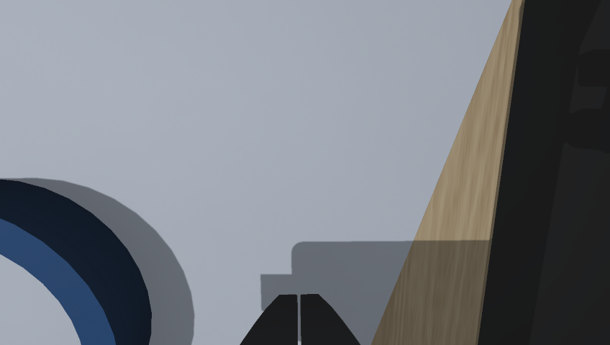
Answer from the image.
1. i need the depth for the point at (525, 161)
86.2 centimeters
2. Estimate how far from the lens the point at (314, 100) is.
11.8 centimeters
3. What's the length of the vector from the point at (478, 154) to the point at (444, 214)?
2.2 centimeters
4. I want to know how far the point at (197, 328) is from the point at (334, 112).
9.0 centimeters
